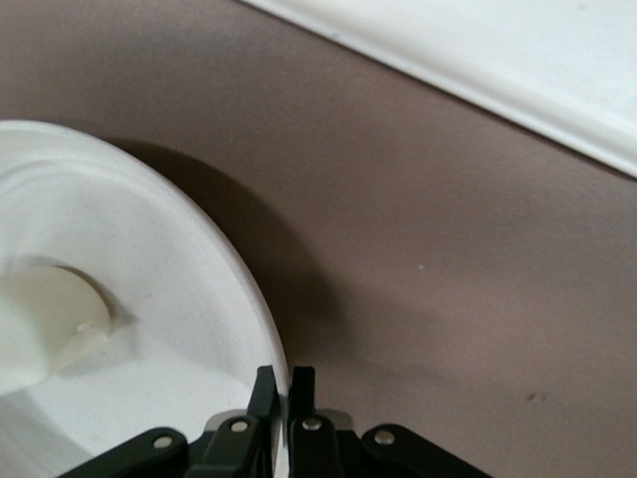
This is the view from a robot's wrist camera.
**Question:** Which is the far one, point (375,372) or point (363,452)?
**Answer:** Probably point (375,372).

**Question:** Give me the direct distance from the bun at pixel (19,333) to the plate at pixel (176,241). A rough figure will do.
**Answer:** Roughly 6 cm in a straight line.

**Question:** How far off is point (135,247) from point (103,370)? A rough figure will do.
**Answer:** Close to 7 cm.

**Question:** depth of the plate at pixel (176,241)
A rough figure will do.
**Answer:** Close to 16 cm.

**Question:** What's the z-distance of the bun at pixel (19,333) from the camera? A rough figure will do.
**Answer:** It's about 15 cm away.

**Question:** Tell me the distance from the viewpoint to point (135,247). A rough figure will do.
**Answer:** About 16 cm.

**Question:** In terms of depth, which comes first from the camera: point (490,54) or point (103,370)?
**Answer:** Point (490,54) is closer to the camera.

